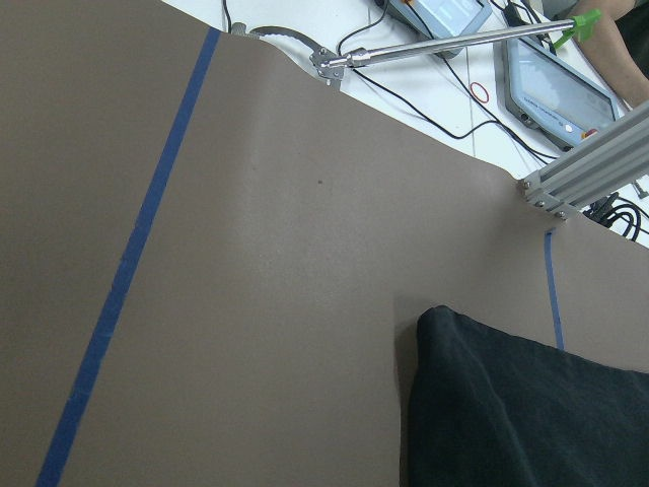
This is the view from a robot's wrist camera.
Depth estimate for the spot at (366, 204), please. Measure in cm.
around 41.4 cm
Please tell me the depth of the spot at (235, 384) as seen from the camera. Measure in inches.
around 11.7 in
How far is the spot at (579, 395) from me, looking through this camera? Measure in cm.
around 43.6 cm
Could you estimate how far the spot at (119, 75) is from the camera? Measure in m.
around 0.348 m
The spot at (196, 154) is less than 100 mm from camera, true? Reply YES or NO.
NO
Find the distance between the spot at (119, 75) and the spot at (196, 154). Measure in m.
around 0.080 m
